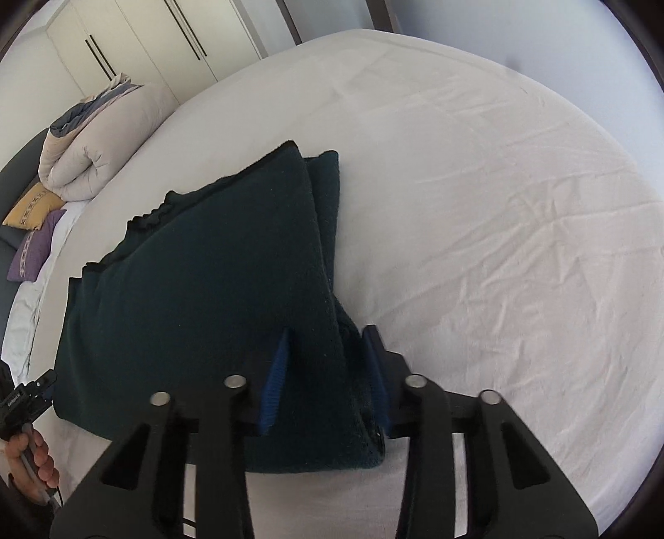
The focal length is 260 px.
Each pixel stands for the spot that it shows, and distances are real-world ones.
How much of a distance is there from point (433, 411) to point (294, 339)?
7.7 centimetres

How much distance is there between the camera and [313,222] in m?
0.155

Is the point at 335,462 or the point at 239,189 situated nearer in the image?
the point at 335,462

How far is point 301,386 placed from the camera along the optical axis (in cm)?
11.2

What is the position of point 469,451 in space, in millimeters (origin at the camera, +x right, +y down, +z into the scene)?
(45, 54, 52)

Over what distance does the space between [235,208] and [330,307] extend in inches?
4.58

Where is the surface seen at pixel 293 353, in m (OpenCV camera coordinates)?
(-0.013, 0.040, 0.120)

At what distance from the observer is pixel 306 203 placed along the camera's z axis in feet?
0.543

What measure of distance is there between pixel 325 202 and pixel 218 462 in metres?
0.156

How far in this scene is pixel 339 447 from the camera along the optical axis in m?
0.094

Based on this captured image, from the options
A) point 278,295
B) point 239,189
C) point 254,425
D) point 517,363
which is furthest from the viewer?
point 239,189

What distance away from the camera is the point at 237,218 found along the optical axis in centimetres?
18.3

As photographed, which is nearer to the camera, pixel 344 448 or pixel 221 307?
pixel 344 448

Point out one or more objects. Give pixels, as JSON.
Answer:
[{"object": "rolled beige duvet", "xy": [95, 149]}]

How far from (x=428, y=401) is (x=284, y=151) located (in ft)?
0.686

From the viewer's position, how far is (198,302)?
0.528ft

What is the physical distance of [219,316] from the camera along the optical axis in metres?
0.150

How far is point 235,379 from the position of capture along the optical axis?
2.96 inches
